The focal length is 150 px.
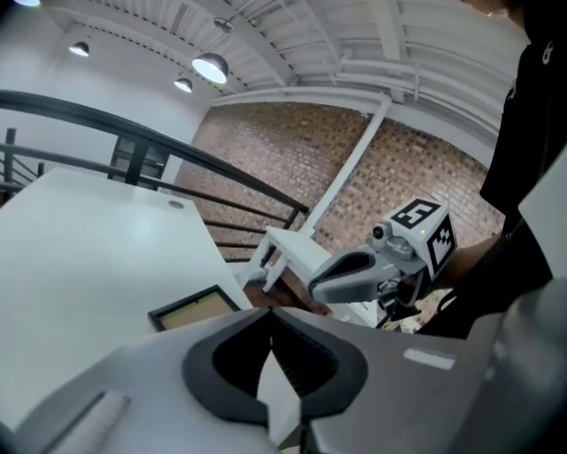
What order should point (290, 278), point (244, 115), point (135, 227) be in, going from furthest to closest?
point (244, 115), point (290, 278), point (135, 227)

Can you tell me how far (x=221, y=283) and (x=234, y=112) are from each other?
412.4 centimetres

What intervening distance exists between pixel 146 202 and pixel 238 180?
0.587 meters

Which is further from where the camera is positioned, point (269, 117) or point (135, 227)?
point (269, 117)

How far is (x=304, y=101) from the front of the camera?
6.584 ft

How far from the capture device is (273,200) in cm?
203.6

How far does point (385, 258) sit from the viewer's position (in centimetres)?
15.5

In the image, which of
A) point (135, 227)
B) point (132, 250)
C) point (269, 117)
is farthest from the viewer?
point (269, 117)

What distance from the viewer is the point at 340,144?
1633 mm

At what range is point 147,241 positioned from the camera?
0.275 meters

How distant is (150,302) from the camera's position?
174 millimetres

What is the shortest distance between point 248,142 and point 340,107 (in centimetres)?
163.3

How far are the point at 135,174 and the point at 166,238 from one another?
0.477 m

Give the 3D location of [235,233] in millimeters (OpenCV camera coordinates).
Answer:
(-773, 94, 2382)

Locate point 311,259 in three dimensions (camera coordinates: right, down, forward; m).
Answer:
(0.161, 0.185, 0.863)

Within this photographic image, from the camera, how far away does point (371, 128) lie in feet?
4.263

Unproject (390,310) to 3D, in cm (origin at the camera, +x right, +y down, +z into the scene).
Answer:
(13.3, 10.0, 15.2)

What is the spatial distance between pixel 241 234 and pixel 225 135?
2.455 meters

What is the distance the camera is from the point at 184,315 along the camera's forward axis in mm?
195

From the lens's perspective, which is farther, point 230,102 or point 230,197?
point 230,102

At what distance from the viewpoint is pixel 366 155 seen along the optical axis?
57.31 inches

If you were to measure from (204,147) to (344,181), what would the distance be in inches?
155.95

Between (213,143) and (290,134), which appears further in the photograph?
(213,143)
